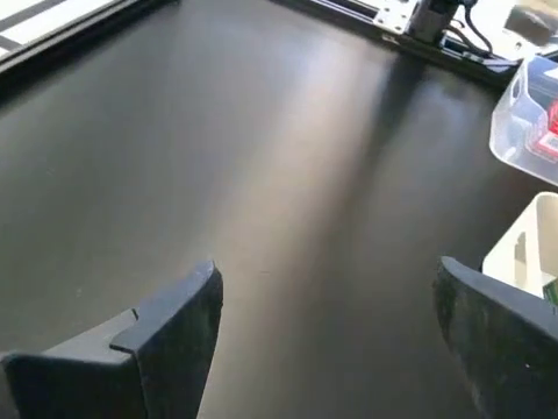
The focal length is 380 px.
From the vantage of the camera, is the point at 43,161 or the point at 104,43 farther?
the point at 104,43

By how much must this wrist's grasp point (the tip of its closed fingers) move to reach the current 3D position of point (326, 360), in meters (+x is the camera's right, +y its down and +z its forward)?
(0.020, 0.087, 0.157)

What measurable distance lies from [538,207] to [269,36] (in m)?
0.407

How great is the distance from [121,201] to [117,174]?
0.032 metres

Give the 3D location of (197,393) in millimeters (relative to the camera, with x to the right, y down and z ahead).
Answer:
(-19, 42, 85)

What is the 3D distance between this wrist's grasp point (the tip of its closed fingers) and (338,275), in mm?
209

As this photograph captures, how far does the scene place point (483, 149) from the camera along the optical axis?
0.463 meters

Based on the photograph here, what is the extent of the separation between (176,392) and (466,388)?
0.892 ft

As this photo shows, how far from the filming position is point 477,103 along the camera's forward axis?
0.532m

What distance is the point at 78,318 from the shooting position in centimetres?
25.4

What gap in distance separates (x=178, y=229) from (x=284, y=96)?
226mm

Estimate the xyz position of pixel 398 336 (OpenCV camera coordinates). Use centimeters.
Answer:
(9.2, 9.9, 28.7)

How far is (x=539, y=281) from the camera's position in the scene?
0.239m

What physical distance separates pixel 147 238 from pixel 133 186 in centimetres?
5.5

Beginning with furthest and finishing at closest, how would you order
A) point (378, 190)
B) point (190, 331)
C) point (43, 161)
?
point (378, 190), point (43, 161), point (190, 331)

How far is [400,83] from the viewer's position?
52.3 cm

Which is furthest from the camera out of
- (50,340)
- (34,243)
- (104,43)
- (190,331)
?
(104,43)

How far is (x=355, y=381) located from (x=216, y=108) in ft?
0.992

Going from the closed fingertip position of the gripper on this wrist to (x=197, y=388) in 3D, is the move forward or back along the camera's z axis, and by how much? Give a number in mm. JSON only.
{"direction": "back", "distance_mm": 24}

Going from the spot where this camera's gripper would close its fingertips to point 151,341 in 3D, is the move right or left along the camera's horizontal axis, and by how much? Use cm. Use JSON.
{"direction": "left", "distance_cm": 3.5}

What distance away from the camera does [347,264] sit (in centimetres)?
32.0

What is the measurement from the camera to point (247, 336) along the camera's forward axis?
26.6 centimetres

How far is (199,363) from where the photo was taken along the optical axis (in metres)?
0.085

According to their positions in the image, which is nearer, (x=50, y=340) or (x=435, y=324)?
(x=50, y=340)

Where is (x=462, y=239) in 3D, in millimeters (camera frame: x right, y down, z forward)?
(180, 29, 362)

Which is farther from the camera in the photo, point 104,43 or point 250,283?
point 104,43

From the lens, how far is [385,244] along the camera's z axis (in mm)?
340
